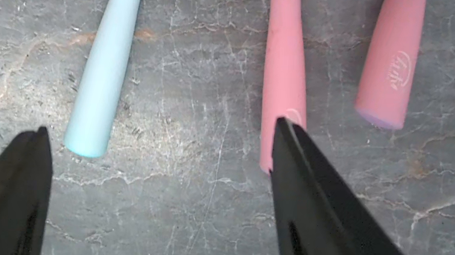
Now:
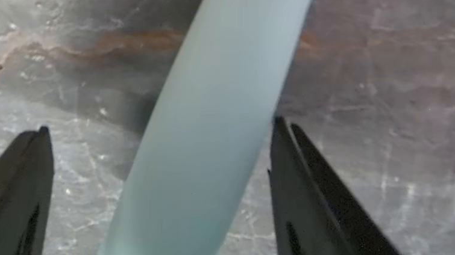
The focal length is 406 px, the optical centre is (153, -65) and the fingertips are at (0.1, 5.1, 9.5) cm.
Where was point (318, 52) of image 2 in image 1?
[153, 37]
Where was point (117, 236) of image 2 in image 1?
[73, 122]
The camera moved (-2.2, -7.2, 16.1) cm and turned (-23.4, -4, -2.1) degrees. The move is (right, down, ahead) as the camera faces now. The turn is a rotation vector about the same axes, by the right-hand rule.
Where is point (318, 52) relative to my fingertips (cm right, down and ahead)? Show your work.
Match in image 1: (153, 37)
Lens distortion: small
Without the rotation = (153, 37) rotated by (23.4, 4, 2.1) degrees = (181, -131)
Disparity in y = -131 − 52 = -183 px
Pixels from centre = -131 − (-65) = -66 px
Depth = (focal length × move down − pixels from centre × move ahead) / disparity = (406 × (-7.2) − (-66) × 16.1) / (-183) = (-2923.2 − (-1062.6)) / (-183) = -1860.6 / (-183) = 10.2 cm
Right of the camera = (x − centre x) × depth / focal length = (318 − 153) × 10.2 / 406 = 4.1 cm
Down from the camera = (y − centre y) × depth / focal length = (52 − (-65)) × 10.2 / 406 = 2.9 cm
From the fingertips = (right, down, depth) − fingertips = (4.1, 2.9, 10.2) − (0.1, 5.1, 9.5) = (4.0, -2.2, 0.7) cm
Between the fingers? no
